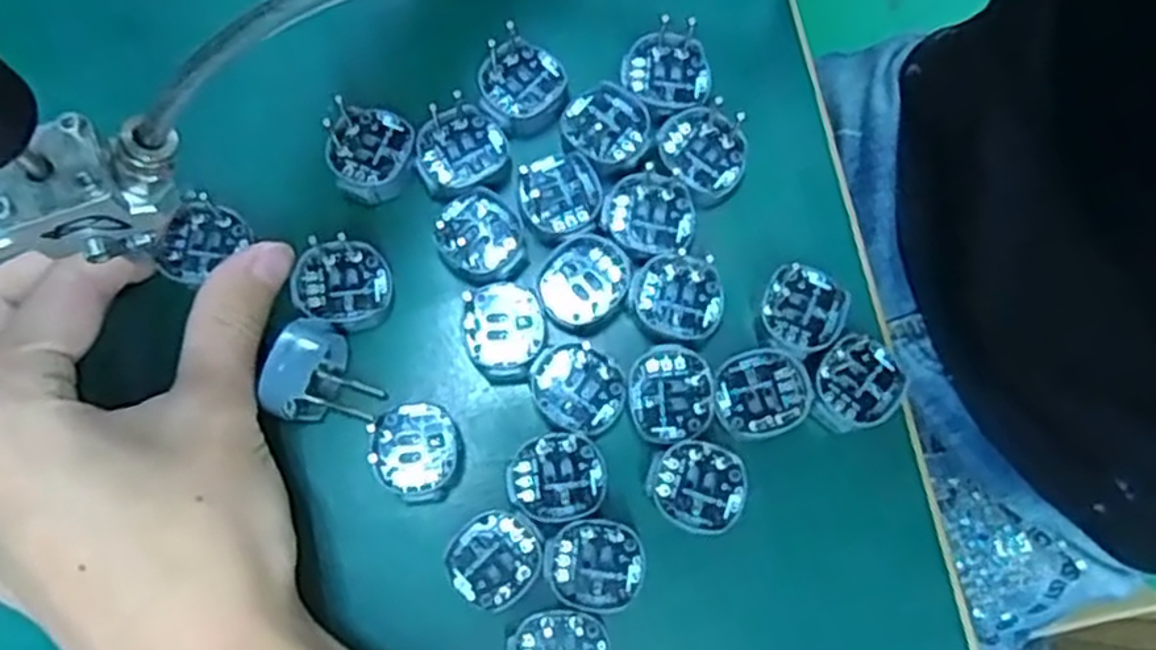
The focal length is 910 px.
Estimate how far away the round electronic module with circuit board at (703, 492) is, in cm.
26.0
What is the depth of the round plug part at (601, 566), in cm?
25.5
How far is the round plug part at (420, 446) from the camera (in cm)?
26.5
